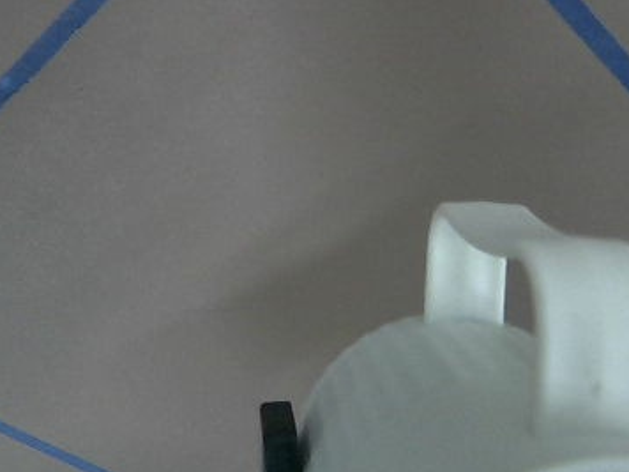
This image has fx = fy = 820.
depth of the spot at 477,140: 0.395 m.
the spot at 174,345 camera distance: 0.469 m.
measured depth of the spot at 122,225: 0.401 m.
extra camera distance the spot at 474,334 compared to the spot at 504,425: 0.039 m.
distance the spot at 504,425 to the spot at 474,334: 0.040 m.
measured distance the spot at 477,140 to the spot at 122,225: 0.177 m.
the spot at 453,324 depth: 0.185 m.
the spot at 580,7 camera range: 0.353 m.
